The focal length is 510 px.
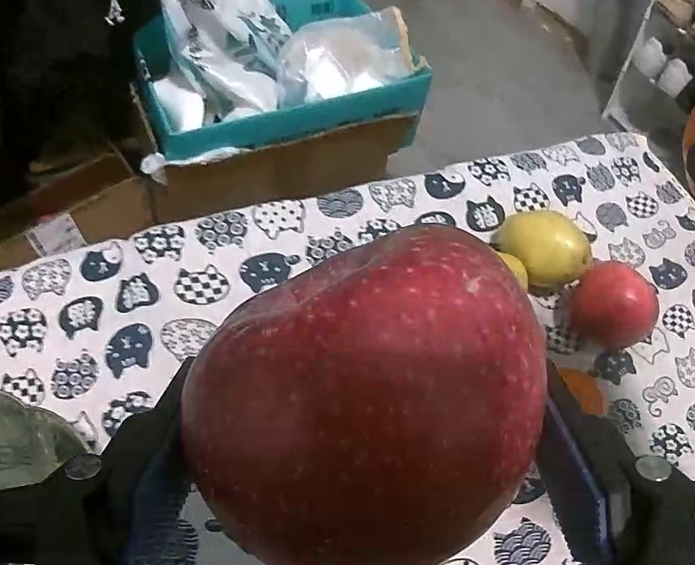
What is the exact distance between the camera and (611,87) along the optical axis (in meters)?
1.374

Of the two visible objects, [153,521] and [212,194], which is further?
[212,194]

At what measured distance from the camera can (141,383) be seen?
31.2 cm

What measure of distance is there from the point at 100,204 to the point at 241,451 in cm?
72.6

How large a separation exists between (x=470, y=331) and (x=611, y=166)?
0.521m

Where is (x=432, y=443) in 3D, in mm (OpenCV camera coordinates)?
(12, 24, 73)

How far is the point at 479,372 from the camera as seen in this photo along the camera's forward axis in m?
0.077

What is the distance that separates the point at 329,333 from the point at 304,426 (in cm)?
1.4

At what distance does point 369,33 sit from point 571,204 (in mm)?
323

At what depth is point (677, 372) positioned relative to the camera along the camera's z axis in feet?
1.245

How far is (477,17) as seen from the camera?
1.559 meters

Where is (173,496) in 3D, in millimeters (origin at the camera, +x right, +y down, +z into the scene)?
(-32, 41, 87)

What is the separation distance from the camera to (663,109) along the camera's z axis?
1085 mm

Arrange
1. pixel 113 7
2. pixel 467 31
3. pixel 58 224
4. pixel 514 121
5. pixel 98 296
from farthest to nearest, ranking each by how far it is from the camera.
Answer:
pixel 467 31 → pixel 514 121 → pixel 58 224 → pixel 113 7 → pixel 98 296

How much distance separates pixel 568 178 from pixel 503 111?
0.825 metres

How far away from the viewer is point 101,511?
72 millimetres

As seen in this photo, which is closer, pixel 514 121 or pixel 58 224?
pixel 58 224

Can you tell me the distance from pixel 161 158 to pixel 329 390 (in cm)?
52.5

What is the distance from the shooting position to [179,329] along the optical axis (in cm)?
34.1

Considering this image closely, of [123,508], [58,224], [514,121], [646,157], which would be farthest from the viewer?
[514,121]

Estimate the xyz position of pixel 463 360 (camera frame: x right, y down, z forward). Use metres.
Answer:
(0.018, 0.012, 0.077)

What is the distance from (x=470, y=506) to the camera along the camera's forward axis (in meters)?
0.077

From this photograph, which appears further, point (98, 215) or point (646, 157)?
point (98, 215)
